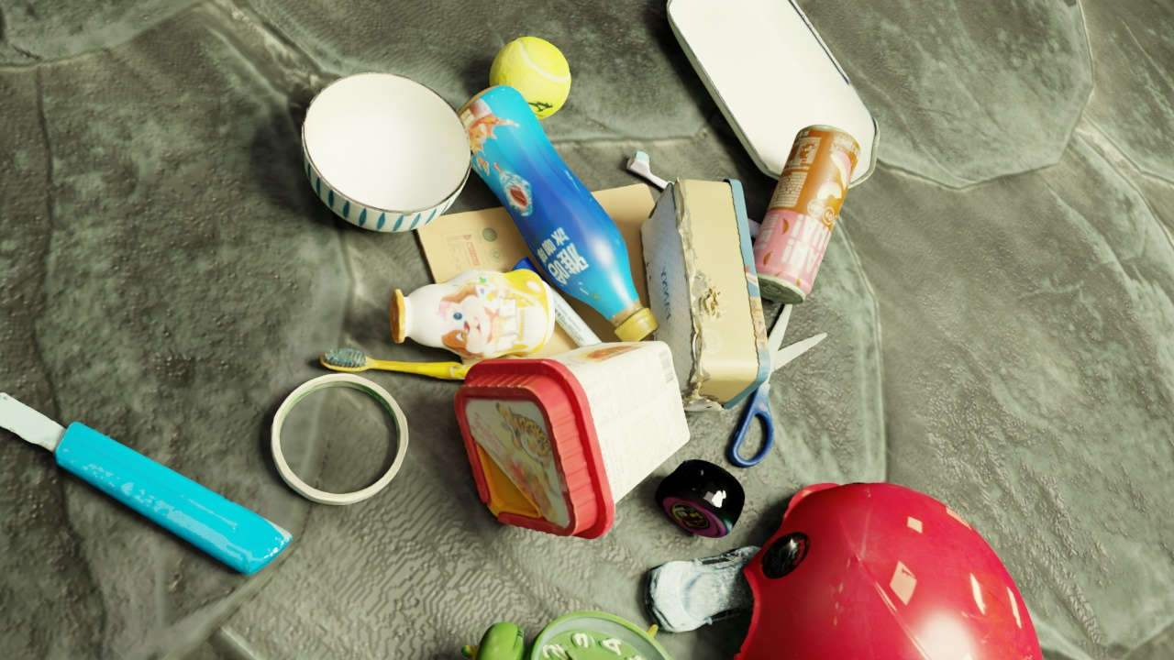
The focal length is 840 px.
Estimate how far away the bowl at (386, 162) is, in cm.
60.8
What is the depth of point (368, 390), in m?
0.544
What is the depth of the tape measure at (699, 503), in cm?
60.6
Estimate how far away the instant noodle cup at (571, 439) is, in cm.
55.9
